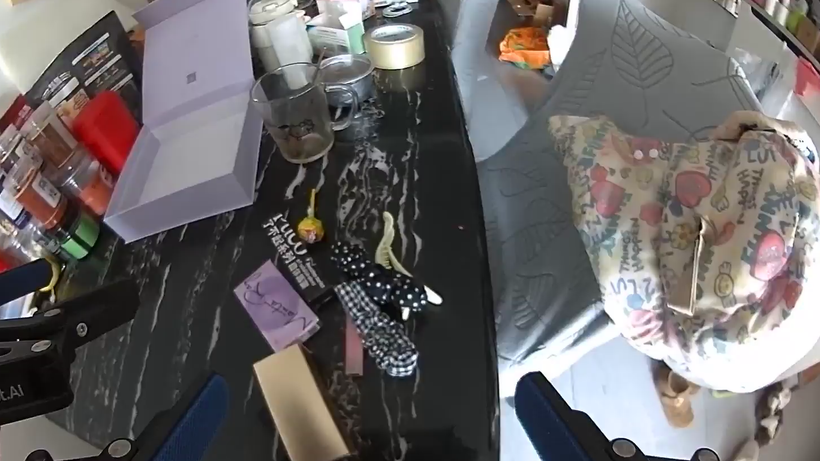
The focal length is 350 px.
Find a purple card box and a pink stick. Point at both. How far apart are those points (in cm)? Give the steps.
Purple card box: at (276, 306), depth ≈ 32.0 cm
Pink stick: at (354, 348), depth ≈ 29.6 cm
Gap in the image plane ≈ 8.2 cm
Depth gap = 32.0 − 29.6 = 2.4 cm
Distance = √(gap in the image plane² + depth gap²) = √(8.2² + 2.4²) = 8.5 cm
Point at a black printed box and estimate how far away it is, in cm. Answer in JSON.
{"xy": [295, 253], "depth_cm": 34.2}
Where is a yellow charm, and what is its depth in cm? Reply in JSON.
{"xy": [309, 228], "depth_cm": 34.7}
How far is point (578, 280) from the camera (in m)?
0.368
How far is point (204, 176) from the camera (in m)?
0.452
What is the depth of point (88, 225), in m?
0.420
